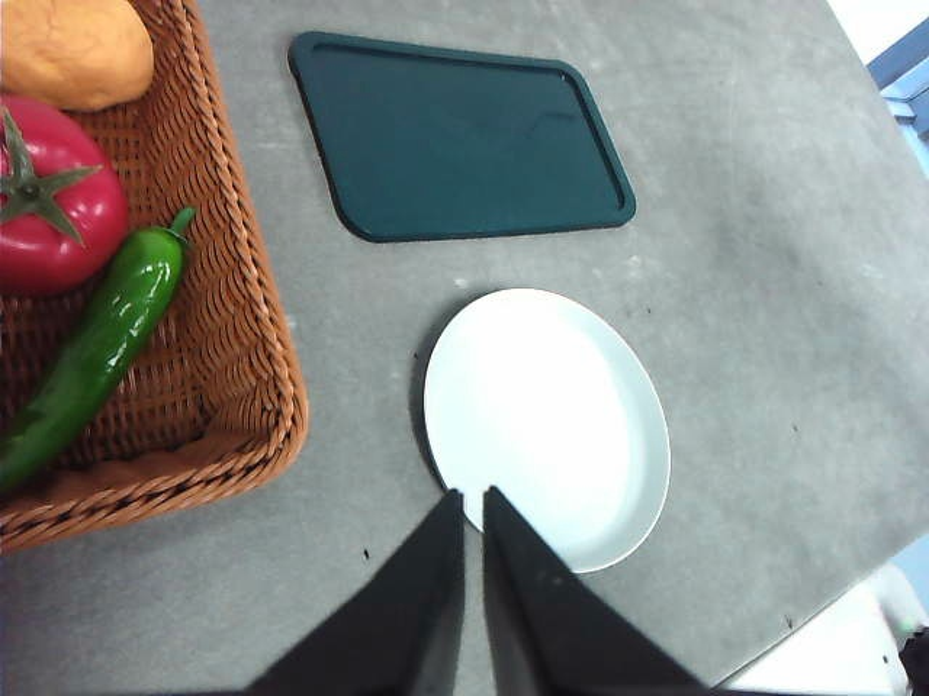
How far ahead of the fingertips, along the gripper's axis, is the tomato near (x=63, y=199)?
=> About 6.9 inches, forward only.
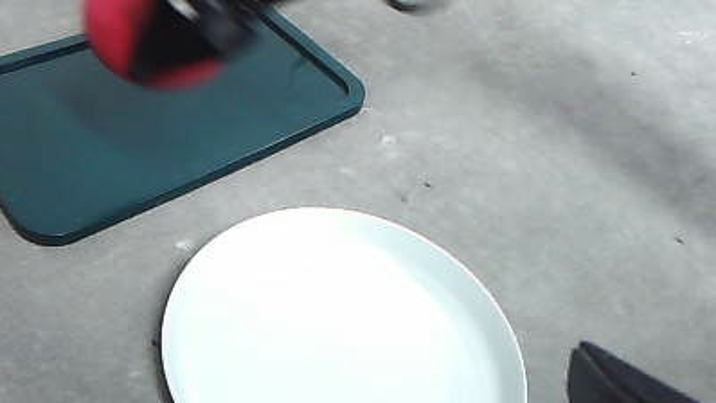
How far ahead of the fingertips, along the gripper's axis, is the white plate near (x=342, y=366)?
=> About 10.3 inches, forward only.
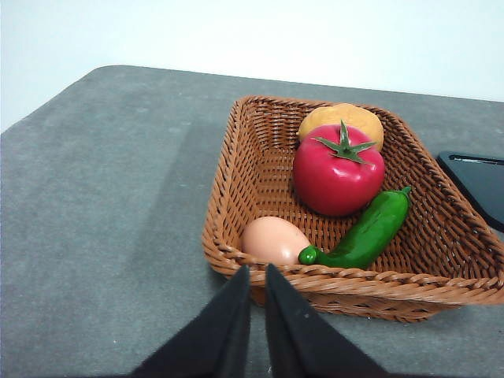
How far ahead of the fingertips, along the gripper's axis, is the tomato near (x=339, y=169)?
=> About 6.9 inches, forward only.
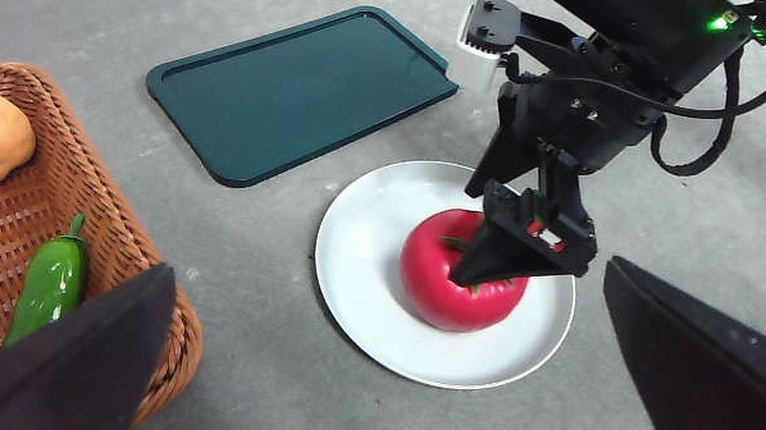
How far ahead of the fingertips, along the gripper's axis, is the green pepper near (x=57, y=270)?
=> About 7.4 inches, forward only.
